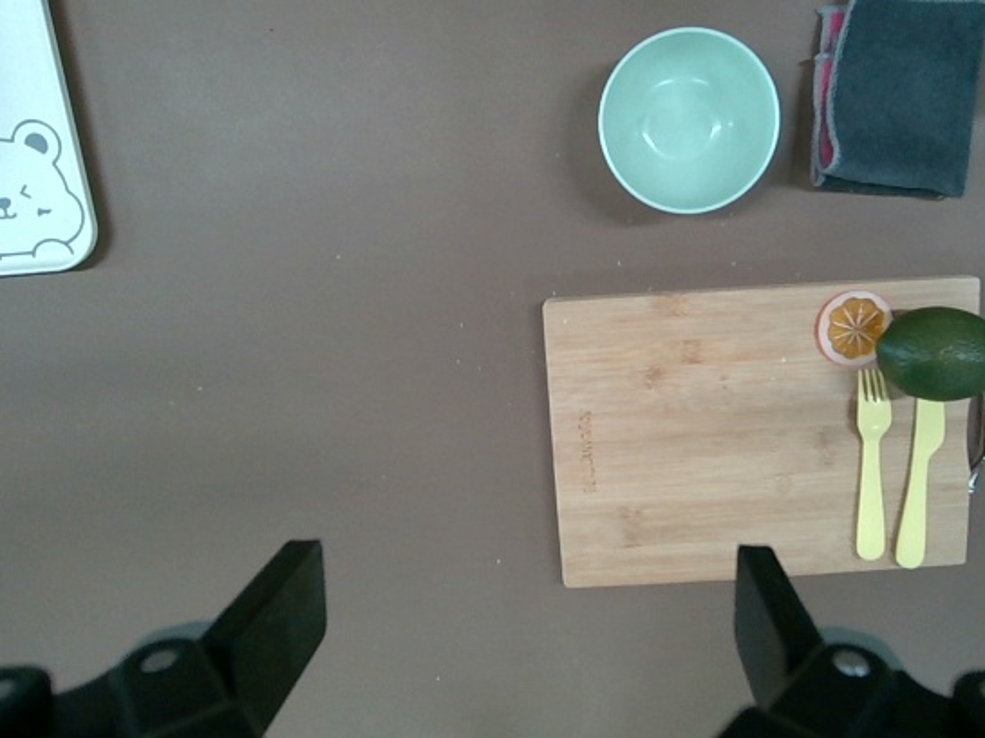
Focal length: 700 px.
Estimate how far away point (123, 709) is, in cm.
9.6
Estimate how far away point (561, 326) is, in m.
0.528
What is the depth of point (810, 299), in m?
0.523
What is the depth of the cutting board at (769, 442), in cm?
57.2
